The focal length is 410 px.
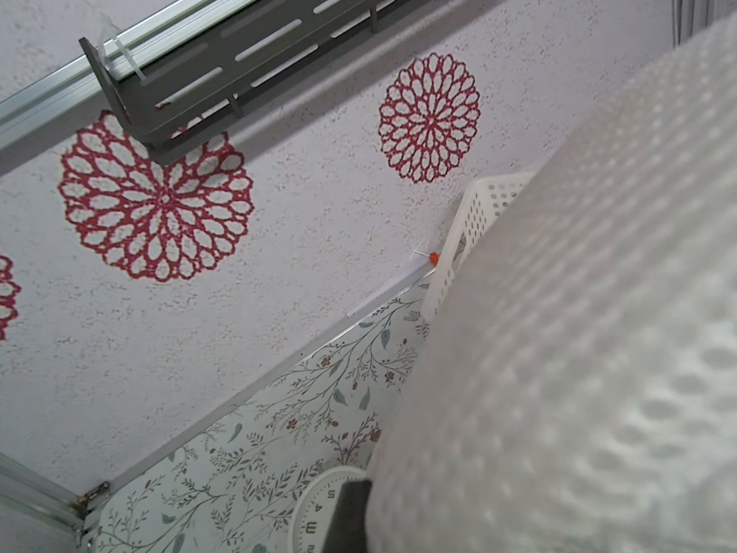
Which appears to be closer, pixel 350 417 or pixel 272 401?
pixel 350 417

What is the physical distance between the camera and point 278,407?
0.572 metres

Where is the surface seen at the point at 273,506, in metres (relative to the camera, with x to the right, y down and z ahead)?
(-0.108, 0.246, 0.477)

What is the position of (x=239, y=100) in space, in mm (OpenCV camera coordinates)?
(-122, -157, 394)

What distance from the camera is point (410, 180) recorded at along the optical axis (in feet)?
2.013

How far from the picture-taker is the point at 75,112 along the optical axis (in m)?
0.440

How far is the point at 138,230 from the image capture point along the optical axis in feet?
1.698

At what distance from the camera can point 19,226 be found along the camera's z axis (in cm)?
47.3

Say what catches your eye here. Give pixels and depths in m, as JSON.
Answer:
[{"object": "back wall", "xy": [270, 319], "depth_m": 0.638}, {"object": "bag", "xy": [650, 319], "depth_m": 0.047}]

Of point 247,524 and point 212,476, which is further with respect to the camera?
point 212,476

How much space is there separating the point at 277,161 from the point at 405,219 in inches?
8.32

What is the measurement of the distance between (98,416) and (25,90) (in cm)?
42.6

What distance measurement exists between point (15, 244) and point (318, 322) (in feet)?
1.266

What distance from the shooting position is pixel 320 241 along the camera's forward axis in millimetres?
609

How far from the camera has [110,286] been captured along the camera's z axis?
0.539 metres

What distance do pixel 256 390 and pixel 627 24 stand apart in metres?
0.779

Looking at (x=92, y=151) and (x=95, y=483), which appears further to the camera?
(x=95, y=483)

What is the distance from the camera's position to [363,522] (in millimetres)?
73
